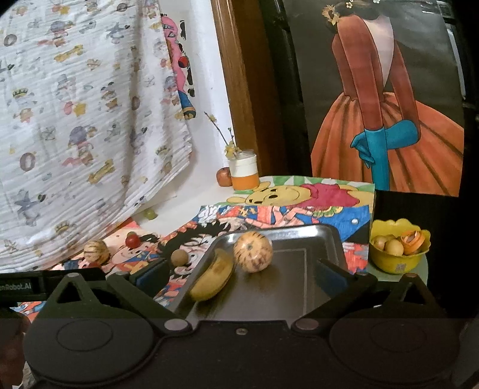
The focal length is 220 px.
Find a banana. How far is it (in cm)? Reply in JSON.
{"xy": [214, 277], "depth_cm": 26.2}
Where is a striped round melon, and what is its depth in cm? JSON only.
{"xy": [253, 251], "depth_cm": 27.6}
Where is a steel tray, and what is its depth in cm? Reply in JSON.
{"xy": [317, 236], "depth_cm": 33.3}
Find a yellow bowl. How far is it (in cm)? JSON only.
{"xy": [398, 254], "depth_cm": 48.9}
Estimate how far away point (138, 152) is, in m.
0.491
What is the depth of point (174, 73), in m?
0.545
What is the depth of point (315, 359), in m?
0.040
